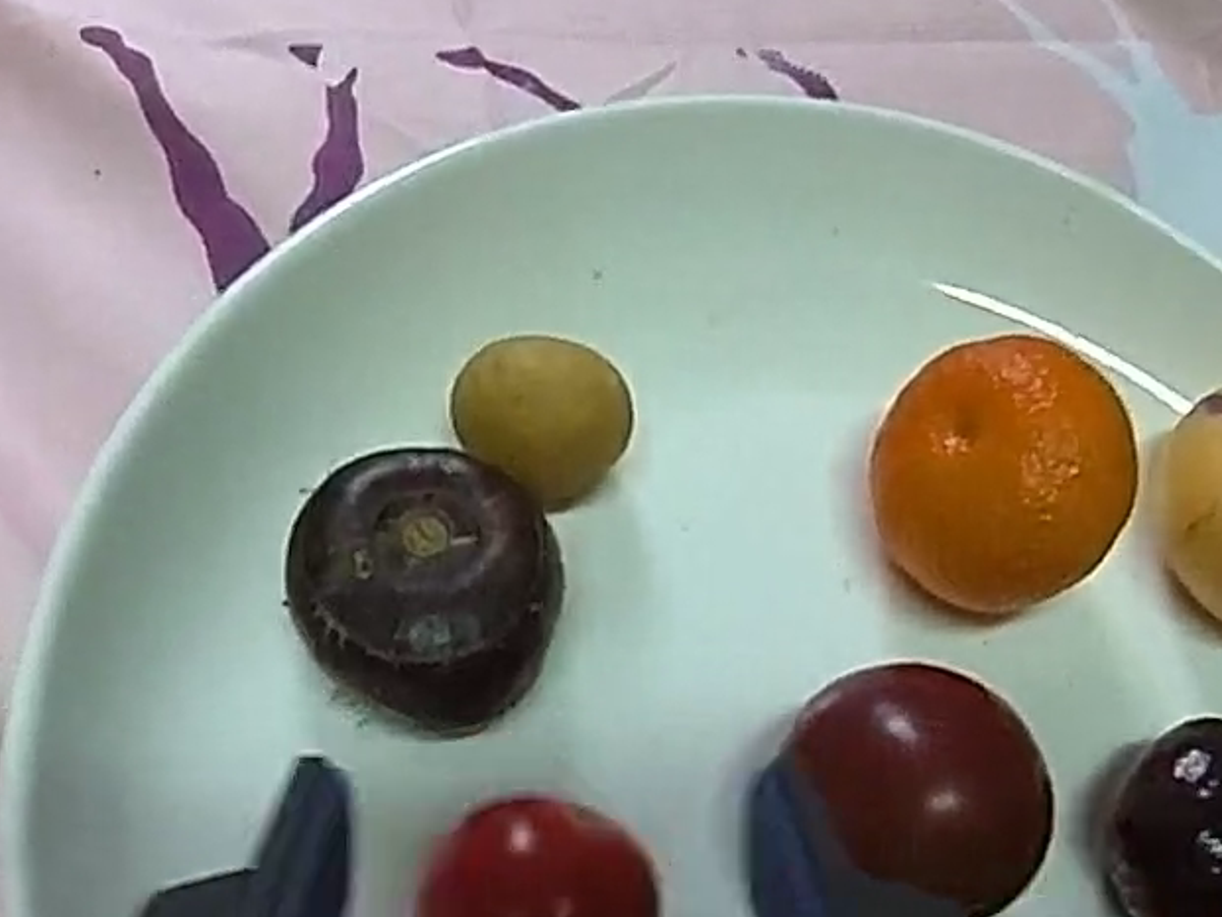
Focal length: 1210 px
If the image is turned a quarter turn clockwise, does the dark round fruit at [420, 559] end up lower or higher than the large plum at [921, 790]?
higher

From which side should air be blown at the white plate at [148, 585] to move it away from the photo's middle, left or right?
right

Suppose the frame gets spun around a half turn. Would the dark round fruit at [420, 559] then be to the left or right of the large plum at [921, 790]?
right

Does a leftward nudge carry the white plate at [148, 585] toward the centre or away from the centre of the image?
away from the centre

